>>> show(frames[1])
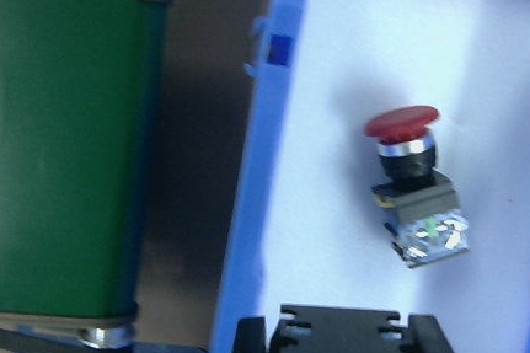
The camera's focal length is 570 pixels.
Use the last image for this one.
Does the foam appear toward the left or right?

right

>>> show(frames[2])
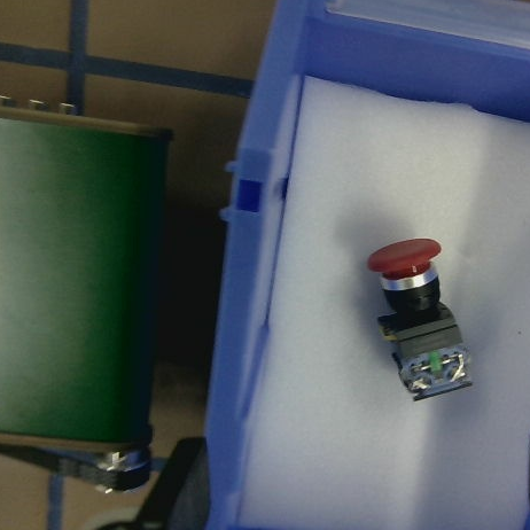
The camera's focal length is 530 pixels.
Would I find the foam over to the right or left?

right

